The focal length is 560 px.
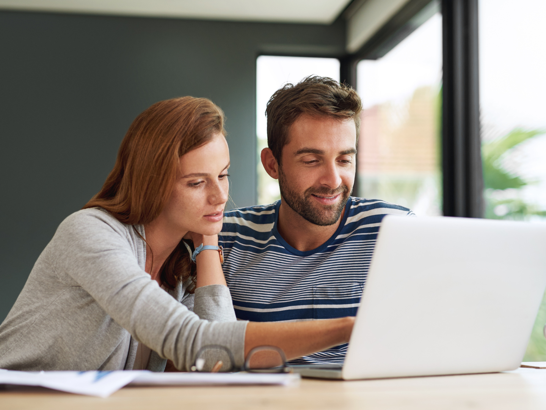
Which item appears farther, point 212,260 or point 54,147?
point 54,147

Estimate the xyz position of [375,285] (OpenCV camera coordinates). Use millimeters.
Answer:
(151, 118, 820)

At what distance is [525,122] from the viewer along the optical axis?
7.18 ft

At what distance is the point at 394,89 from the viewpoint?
325 cm

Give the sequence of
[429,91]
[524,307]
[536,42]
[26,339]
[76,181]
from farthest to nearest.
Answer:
[76,181], [429,91], [536,42], [26,339], [524,307]

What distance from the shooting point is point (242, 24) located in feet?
12.5

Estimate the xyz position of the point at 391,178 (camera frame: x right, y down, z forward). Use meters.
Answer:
(0.71, -0.16, 3.32)

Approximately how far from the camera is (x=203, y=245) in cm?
142

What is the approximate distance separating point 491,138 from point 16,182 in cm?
292

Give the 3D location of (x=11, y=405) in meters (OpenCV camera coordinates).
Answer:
(-0.31, 0.24, 0.67)

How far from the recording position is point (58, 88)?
3.74 m

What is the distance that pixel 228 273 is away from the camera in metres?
1.60

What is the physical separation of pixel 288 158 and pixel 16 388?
3.45ft

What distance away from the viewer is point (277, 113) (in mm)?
1702

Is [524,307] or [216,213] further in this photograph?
[216,213]

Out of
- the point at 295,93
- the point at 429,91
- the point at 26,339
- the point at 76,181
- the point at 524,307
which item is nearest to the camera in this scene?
the point at 524,307

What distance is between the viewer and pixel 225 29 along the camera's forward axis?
3.82 meters

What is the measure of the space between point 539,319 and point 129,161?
165cm

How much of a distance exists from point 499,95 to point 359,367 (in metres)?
1.89

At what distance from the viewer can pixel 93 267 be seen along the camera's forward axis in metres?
1.05

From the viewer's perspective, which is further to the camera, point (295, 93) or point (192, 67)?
point (192, 67)

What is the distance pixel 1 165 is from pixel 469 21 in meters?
2.96

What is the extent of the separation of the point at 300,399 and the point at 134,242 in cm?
67
